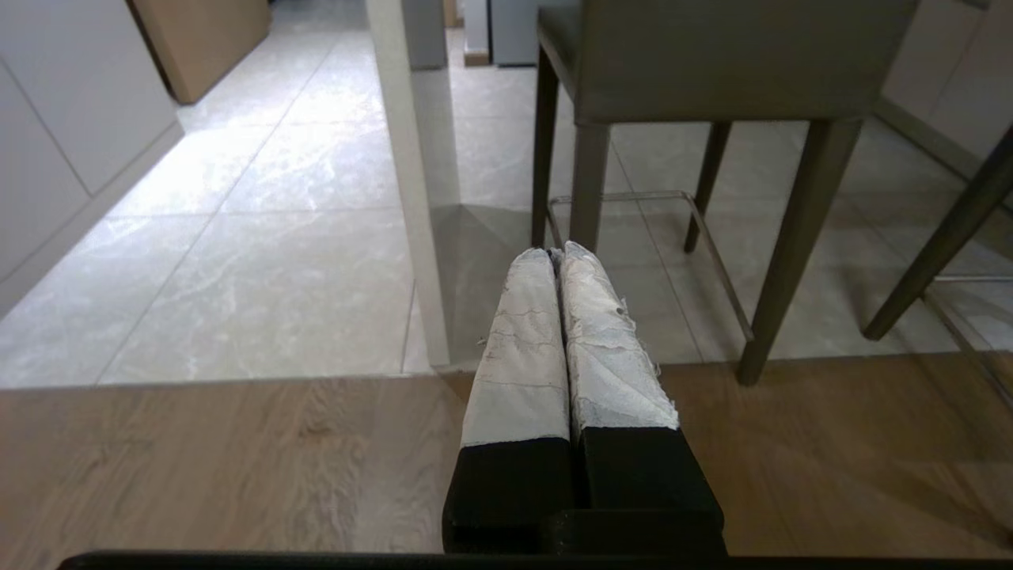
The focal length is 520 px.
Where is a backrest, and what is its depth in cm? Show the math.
Position in the image: (687, 60)
Edge pixels: (578, 60), (891, 60)
Size in pixels = 891 - 578 = 313 px
Actual size ~ 36.6 cm
Depth = focal length * actual size / size in pixels = 520 * 36.6 / 313 = 60.8 cm
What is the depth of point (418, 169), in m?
0.73
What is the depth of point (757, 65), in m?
0.59
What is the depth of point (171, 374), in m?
1.03
